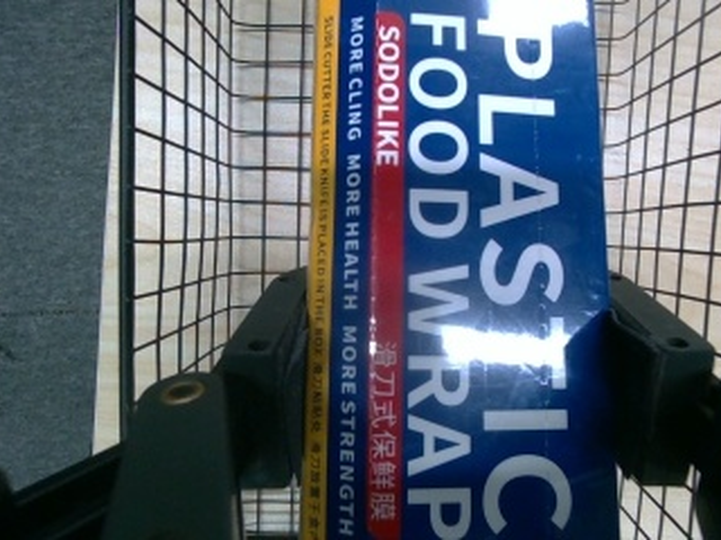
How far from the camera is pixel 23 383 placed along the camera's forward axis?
2.865 feet

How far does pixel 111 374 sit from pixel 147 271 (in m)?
0.04

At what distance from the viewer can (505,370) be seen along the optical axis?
0.226 feet

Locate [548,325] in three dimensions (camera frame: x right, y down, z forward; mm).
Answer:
(28, 8, 71)

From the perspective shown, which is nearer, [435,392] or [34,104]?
[435,392]

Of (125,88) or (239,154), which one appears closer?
(125,88)

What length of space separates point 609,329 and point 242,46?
0.16 m

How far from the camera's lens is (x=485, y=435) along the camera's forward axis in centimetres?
6.7

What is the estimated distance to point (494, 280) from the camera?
0.07 m

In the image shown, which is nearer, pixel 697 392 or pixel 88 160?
pixel 697 392

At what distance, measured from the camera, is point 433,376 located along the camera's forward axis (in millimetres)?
68

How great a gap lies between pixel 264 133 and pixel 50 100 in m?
0.82

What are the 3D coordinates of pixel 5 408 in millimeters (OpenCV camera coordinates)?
(-601, 236, 877)

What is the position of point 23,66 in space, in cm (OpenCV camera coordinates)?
(-53.4, -32.5, 81.8)

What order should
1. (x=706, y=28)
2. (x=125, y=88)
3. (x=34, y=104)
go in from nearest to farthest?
(x=125, y=88) → (x=706, y=28) → (x=34, y=104)

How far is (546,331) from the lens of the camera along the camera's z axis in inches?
2.77

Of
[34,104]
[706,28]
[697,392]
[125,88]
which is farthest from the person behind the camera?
[34,104]

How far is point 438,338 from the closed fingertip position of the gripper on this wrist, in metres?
0.04

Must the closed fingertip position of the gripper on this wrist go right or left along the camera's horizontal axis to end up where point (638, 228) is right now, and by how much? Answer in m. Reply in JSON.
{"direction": "right", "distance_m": 0.088}

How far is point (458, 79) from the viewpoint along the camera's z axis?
75 millimetres

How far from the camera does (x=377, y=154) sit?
0.07 m

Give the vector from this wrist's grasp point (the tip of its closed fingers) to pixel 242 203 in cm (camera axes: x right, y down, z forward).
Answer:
(-6.1, -3.2, 7.0)

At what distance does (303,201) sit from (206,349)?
66mm

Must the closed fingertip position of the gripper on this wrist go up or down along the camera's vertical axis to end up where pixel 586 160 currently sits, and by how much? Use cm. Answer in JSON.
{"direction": "up", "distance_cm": 2.5}

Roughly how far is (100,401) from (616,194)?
8.42 inches

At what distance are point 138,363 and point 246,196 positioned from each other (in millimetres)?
76

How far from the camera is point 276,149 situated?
180 millimetres
